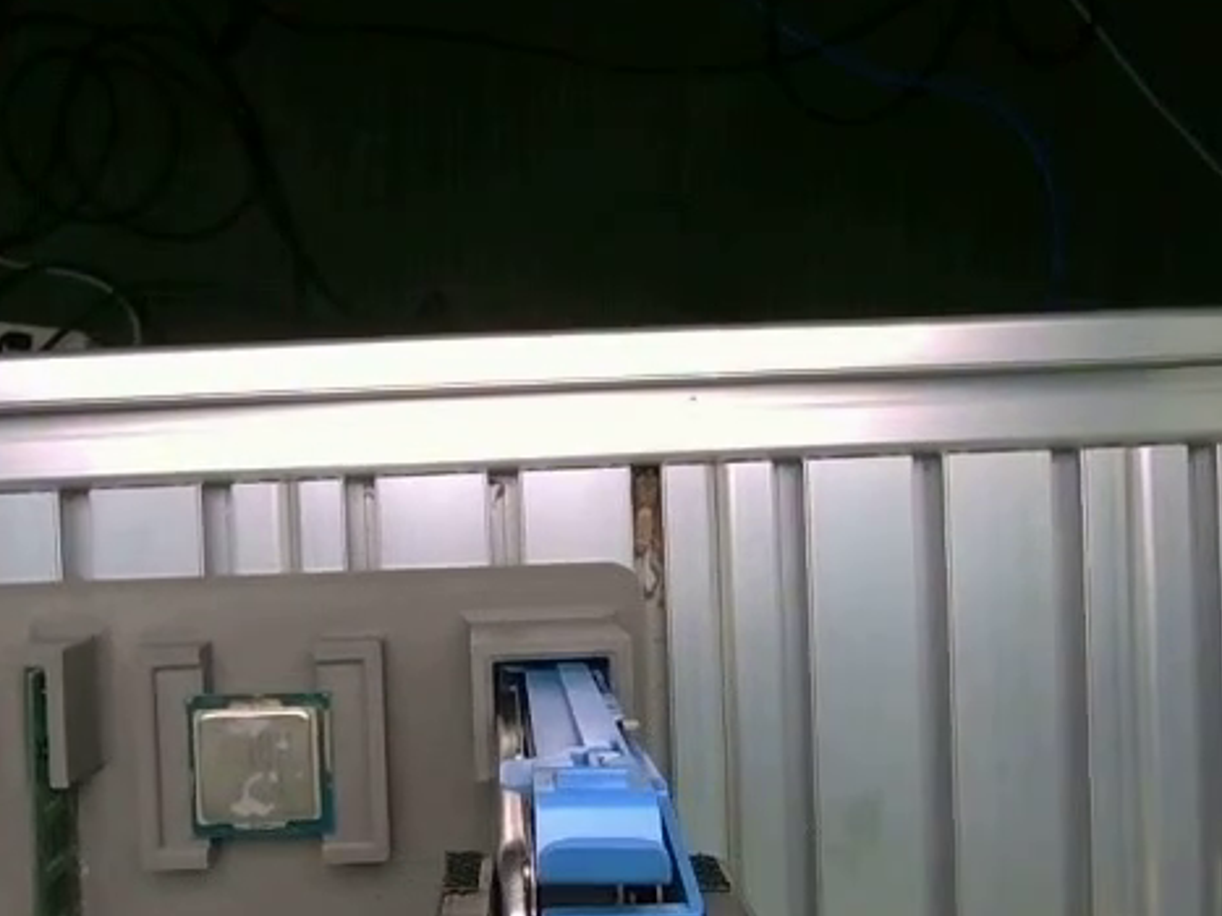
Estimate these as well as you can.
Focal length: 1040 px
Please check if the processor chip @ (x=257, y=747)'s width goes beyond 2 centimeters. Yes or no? yes
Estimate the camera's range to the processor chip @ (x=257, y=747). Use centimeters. 26.7
